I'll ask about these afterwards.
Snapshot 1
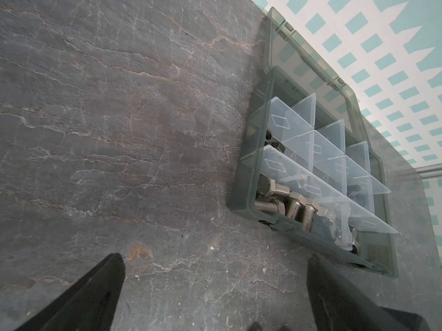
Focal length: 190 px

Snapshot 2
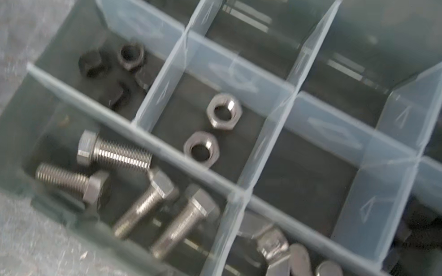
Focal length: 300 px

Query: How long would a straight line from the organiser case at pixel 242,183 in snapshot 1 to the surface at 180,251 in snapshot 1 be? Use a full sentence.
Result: Taking depth into account, the organiser case at pixel 242,183 in snapshot 1 and the surface at 180,251 in snapshot 1 are 9.0 cm apart.
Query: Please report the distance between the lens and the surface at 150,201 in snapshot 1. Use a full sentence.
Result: Measured from the camera, the surface at 150,201 in snapshot 1 is 17.7 cm away.
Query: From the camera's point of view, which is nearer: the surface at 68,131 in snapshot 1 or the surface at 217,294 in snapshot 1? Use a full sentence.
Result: Looking at the surface at 68,131 in snapshot 1 and the surface at 217,294 in snapshot 1, the camera sits closer to the surface at 68,131 in snapshot 1.
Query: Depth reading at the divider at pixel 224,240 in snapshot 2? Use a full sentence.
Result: The distance from the camera to the divider at pixel 224,240 in snapshot 2 is 17.2 cm.
